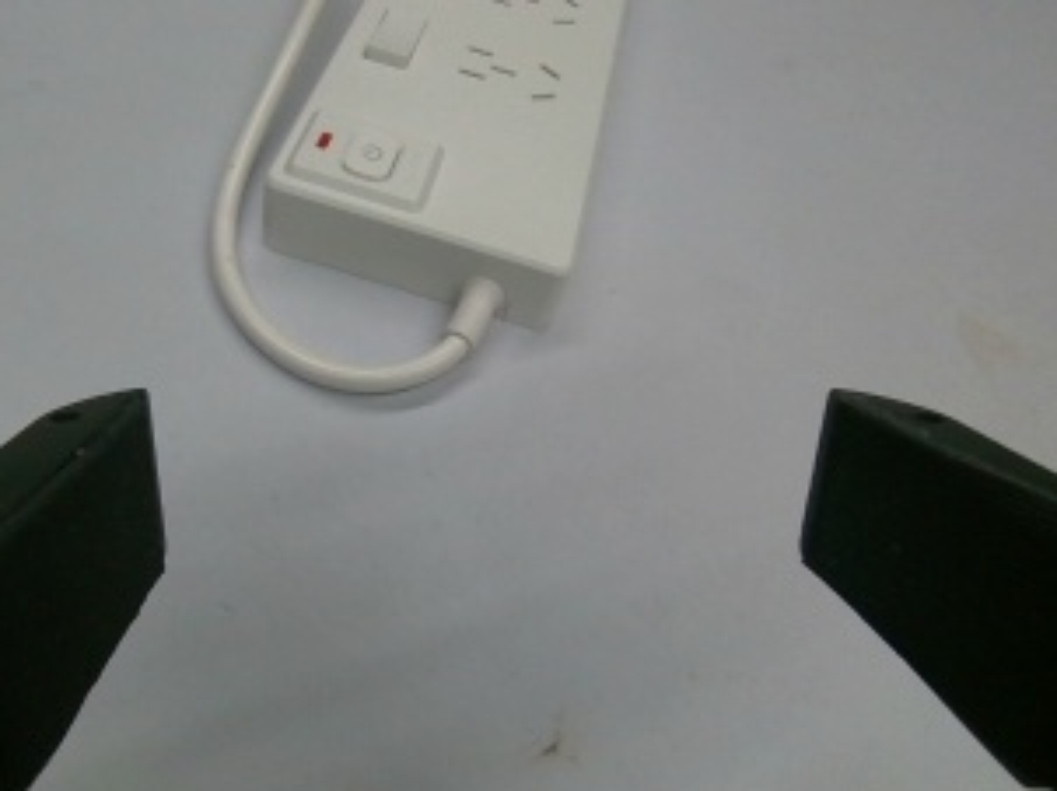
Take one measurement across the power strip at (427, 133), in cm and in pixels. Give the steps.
Actual span: about 8.5 cm
Edge pixels: (304, 109), (592, 167)
Span in the image = sqrt((592 - 304)^2 + (167 - 109)^2) = 294 px
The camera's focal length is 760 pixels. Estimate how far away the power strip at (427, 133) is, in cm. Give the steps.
Depth = focal length * actual span / span in the image = 760 * 8.5 / 294 = 22.0 cm
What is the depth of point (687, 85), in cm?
29.4
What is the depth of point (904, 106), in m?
0.316
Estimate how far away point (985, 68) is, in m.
0.345
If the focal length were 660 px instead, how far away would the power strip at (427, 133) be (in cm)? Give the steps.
Depth = focal length * actual span / span in the image = 660 * 8.5 / 294 = 19.1 cm
